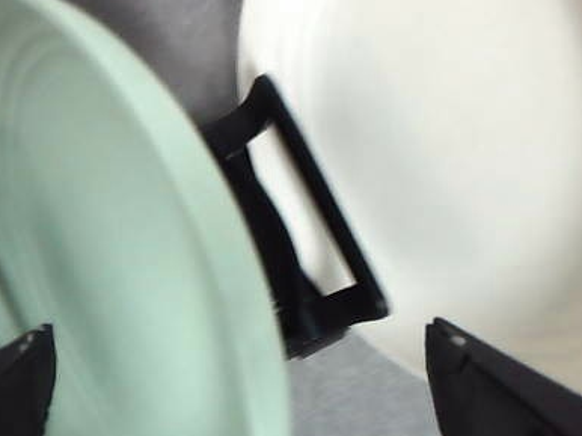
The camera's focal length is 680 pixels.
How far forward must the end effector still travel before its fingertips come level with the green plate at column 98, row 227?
0.099m
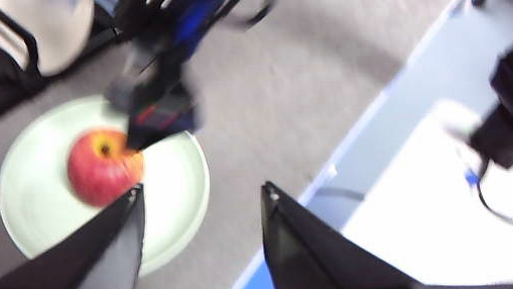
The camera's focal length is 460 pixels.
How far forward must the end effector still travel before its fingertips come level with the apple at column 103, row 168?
0.271m
